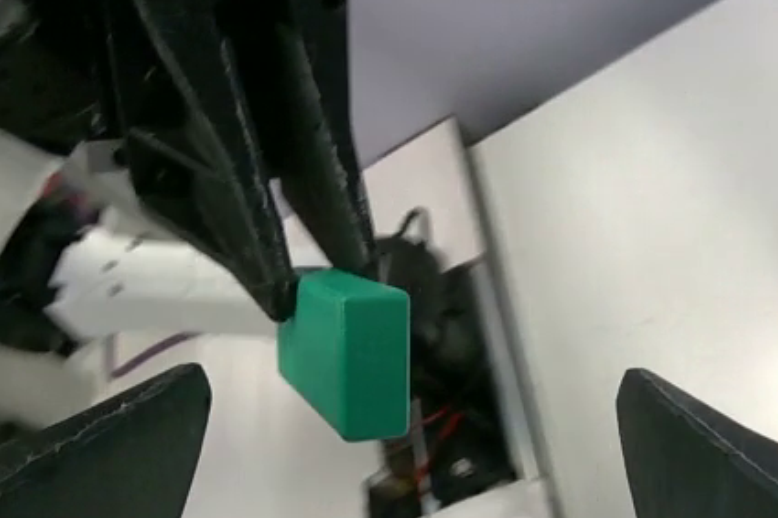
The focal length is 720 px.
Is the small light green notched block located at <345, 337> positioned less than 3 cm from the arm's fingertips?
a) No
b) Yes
b)
